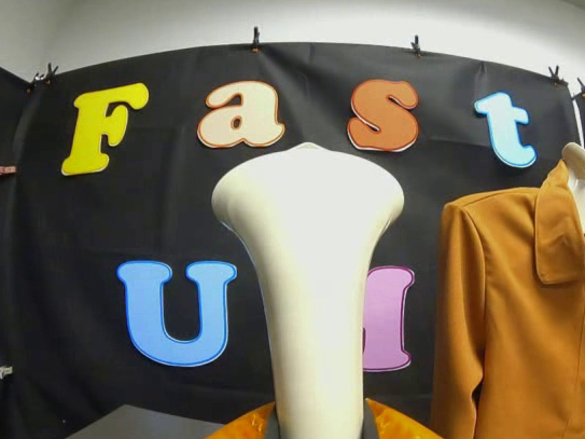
From the camera, how far is the shirt at pixel (558, 334)? No need to be exact. Spell it out. Answer: ten inches
Say the depth of the surface at (300, 250). No need to be exact. Spell it out. Answer: five inches
Which of these two is further from the camera: the garment steamer at pixel (311, 302), the surface at (390, 332)? Answer: the surface at (390, 332)
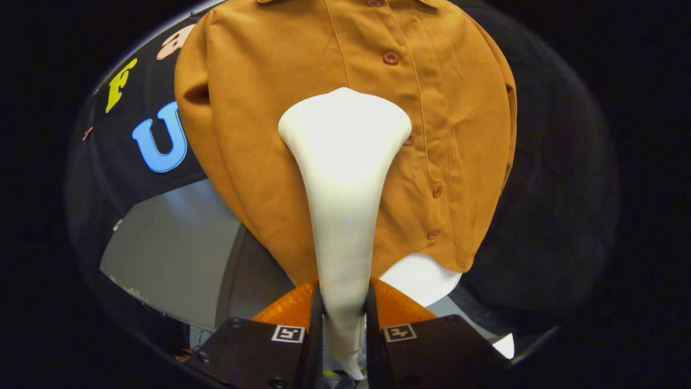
From the camera, how far is the brown shirt at pixel (293, 68)? No need to be exact. Spell it out. Answer: five inches
Say the depth of the surface at (387, 62). No need to be exact. Spell it out. Answer: five inches
Which of these two is further from the camera: the surface at (335, 207), the surface at (487, 96)? Answer: the surface at (487, 96)
